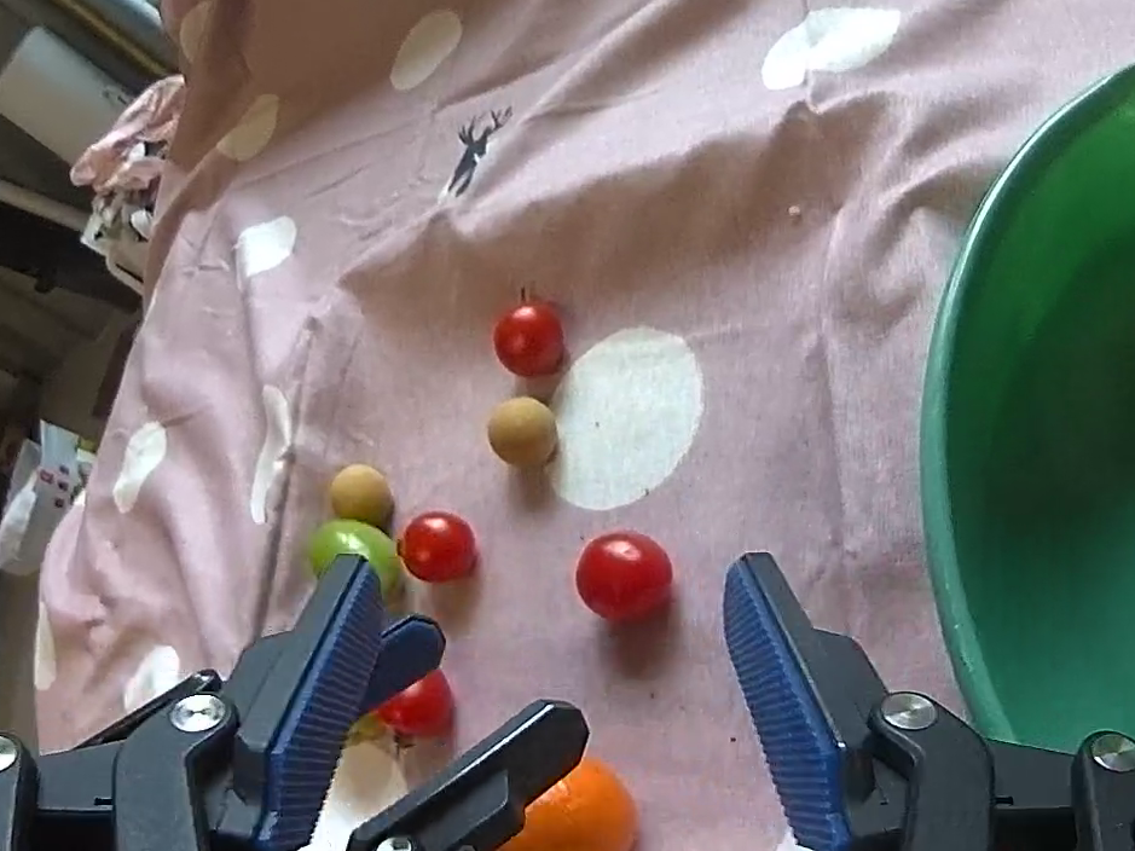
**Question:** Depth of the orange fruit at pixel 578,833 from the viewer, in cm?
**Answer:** 17.2

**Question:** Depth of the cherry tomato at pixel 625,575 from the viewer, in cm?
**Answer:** 21.5

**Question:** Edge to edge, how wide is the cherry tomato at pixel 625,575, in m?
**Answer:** 0.030

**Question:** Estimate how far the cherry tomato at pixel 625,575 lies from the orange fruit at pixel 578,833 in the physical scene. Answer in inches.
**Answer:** 3.0

